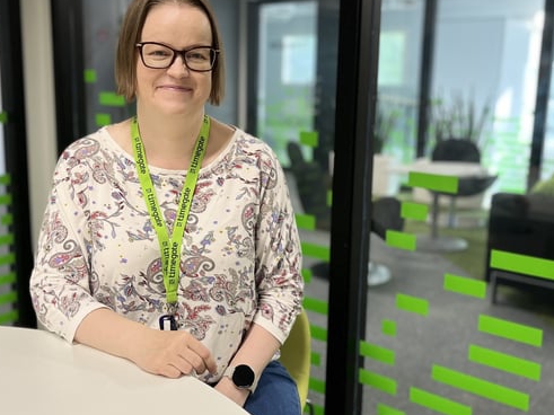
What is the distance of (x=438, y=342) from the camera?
120 inches

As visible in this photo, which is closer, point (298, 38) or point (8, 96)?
point (8, 96)

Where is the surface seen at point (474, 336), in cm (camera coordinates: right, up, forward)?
(84, -55, 256)

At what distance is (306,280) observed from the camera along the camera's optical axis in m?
2.23

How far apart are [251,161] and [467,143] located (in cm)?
229

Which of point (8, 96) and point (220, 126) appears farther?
point (8, 96)

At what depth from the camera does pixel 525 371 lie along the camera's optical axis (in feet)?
6.01

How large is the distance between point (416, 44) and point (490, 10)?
2.47 feet

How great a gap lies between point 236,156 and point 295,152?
2206 mm

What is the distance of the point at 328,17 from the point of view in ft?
9.95

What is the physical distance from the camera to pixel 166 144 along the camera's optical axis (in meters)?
1.47

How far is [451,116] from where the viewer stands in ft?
13.4

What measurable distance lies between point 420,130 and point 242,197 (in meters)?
3.39

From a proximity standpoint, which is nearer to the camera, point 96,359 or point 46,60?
point 96,359

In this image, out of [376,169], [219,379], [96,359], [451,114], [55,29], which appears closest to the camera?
[96,359]

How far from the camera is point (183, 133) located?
1.46 m

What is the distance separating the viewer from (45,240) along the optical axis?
142cm

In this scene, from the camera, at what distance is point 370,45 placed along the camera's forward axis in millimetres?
1891

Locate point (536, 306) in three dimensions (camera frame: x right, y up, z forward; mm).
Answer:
(1134, -432, 2645)

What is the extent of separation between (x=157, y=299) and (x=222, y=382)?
26 cm

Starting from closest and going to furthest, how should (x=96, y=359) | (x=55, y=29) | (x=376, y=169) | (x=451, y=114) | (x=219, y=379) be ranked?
1. (x=96, y=359)
2. (x=219, y=379)
3. (x=376, y=169)
4. (x=55, y=29)
5. (x=451, y=114)

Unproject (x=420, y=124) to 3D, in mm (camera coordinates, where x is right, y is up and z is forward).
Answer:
(1129, 655, 4712)

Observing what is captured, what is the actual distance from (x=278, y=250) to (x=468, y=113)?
2885mm
